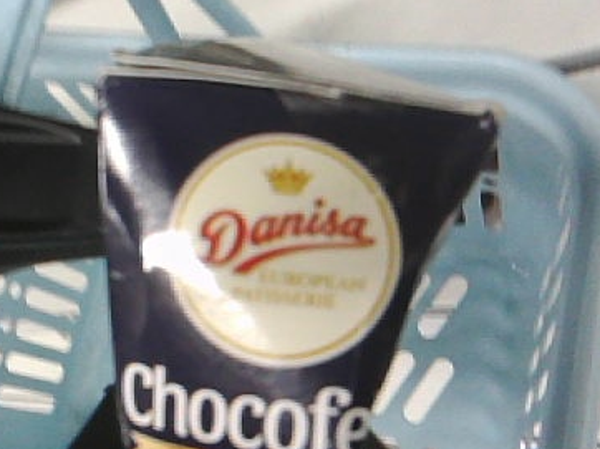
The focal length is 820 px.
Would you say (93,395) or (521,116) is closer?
(521,116)

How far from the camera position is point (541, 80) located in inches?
9.99

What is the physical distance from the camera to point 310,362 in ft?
0.26

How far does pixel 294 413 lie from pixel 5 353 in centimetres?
35.5

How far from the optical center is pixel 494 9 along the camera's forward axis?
350mm

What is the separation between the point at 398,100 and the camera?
0.08 m

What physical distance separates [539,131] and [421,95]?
19.3cm

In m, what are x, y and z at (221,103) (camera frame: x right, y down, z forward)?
(-0.007, -0.012, 0.078)

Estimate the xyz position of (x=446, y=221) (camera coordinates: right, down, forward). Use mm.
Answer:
(14, 0, 82)

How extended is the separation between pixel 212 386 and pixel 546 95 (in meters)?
0.20

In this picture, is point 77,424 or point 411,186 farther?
point 77,424

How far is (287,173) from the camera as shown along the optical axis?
3.06 inches

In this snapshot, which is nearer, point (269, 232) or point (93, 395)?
point (269, 232)

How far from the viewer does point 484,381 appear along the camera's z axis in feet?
1.26

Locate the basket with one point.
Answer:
(532,279)

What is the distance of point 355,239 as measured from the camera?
78 millimetres

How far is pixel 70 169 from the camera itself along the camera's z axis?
17.0 centimetres
